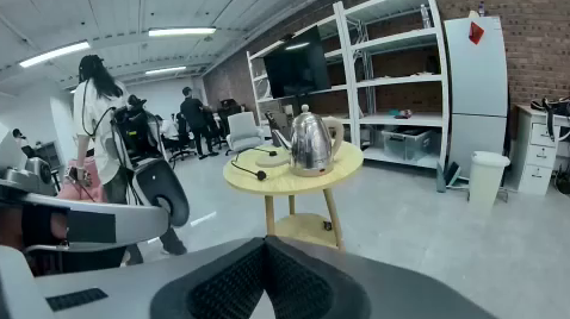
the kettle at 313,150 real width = 0.5 feet
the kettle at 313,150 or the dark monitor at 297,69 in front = the kettle
